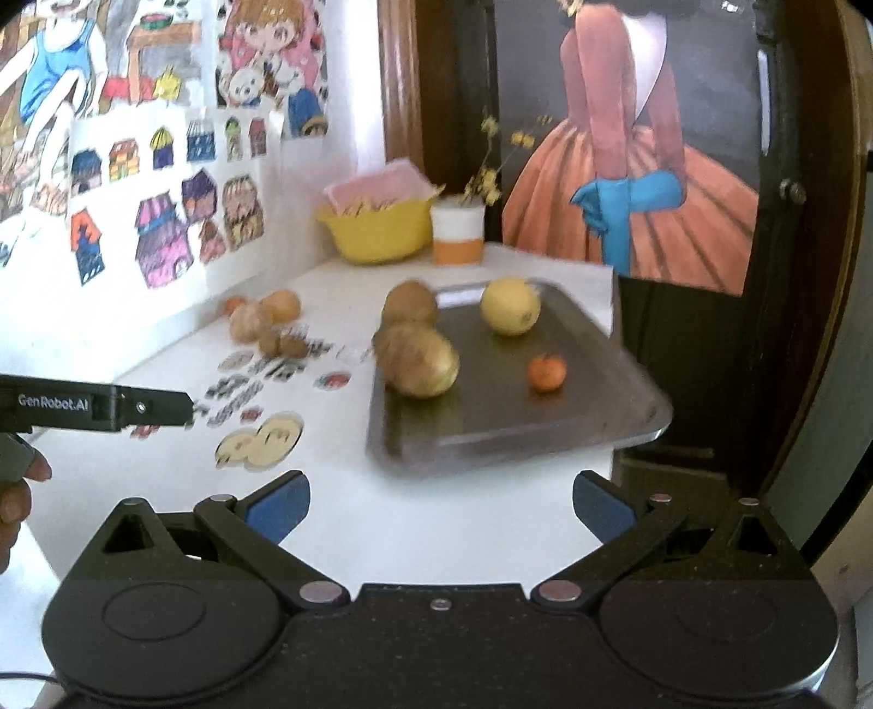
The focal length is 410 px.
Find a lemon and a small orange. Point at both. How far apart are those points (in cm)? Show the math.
Lemon: at (510, 304), depth ≈ 37.0 cm
Small orange: at (546, 370), depth ≈ 30.2 cm
Gap across the image ≈ 6.4 cm
Depth gap = 37.0 − 30.2 = 6.8 cm
Total distance = √(gap across the image² + depth gap²) = √(6.4² + 6.8²) = 9.3 cm
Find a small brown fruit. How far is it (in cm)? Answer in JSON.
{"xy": [283, 304], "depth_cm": 46.0}
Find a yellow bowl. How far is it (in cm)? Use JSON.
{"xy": [389, 235], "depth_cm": 60.4}
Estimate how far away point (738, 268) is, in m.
0.73
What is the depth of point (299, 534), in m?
0.21
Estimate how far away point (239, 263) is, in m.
0.51
